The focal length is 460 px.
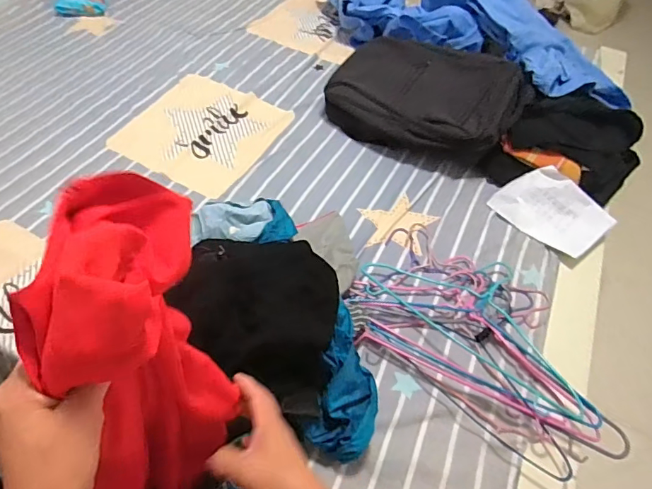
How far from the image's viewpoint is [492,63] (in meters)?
1.086

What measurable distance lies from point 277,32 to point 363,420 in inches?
45.46

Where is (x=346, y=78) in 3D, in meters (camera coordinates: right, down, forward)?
(0.050, -0.402, 1.094)

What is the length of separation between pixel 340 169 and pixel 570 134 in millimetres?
491

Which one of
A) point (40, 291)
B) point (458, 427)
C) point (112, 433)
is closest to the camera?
point (40, 291)

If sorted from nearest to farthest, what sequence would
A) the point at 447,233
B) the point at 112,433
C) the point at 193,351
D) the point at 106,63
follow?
1. the point at 112,433
2. the point at 193,351
3. the point at 447,233
4. the point at 106,63

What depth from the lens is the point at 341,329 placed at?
0.719 metres

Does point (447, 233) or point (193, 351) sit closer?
point (193, 351)

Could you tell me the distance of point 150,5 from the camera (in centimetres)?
141.2

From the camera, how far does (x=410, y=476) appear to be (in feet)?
2.253

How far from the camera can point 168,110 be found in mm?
1116

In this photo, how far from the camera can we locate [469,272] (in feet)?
2.907

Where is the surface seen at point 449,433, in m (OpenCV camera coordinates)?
(0.185, 0.281, 0.721)

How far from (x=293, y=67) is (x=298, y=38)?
155 mm

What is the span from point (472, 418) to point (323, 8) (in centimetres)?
127.5

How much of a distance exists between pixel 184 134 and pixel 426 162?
0.571m

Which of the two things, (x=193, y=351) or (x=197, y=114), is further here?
(x=197, y=114)

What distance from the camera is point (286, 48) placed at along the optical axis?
51.51 inches

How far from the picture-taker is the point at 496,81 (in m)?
1.033

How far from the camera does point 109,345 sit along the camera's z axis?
0.259 metres

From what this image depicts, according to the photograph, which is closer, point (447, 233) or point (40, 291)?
point (40, 291)

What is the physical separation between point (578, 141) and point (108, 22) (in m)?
1.323

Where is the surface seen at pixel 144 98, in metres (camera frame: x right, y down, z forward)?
(-0.466, -0.377, 1.154)
